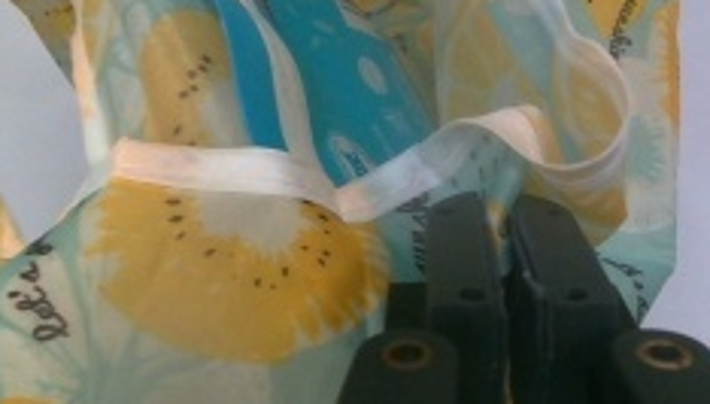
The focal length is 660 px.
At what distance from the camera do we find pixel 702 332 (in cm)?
31.0

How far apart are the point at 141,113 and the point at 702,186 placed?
0.304 meters

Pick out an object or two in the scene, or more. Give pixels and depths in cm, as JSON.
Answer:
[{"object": "blue packet", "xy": [301, 13], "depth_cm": 17.2}]

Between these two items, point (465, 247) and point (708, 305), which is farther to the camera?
point (708, 305)

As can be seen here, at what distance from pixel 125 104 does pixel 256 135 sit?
21 millimetres

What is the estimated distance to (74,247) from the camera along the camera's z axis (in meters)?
0.092

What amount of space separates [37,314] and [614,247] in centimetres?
11.8

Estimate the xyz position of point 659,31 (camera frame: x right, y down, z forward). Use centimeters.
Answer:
(8.3, -4.6, 17.0)

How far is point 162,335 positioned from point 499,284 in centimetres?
4.5

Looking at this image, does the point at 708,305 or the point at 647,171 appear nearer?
the point at 647,171

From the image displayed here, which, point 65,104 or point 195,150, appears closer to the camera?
point 195,150

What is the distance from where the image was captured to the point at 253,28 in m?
0.109

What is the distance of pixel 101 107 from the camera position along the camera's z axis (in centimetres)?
10.9

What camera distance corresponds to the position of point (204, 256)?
0.093m

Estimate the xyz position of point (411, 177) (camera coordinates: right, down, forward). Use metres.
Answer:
(0.011, -0.005, 0.124)

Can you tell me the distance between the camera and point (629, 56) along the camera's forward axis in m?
0.168

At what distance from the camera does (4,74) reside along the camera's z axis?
1.341 feet

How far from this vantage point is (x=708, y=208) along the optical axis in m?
0.319
